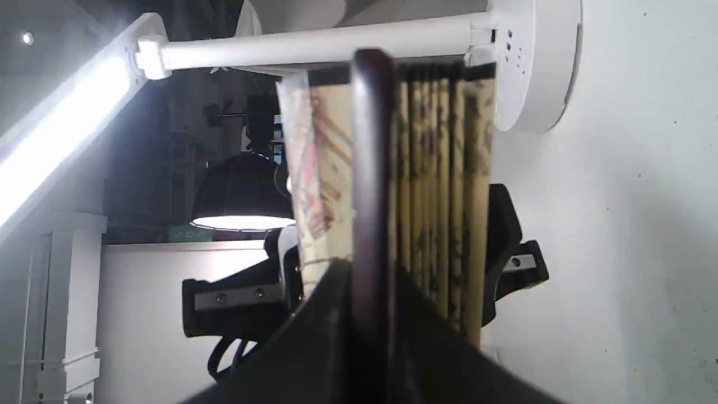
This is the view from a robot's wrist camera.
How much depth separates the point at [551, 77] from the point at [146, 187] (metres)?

4.47 m.

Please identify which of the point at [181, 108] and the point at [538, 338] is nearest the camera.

The point at [538, 338].

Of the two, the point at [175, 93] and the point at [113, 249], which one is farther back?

The point at [175, 93].

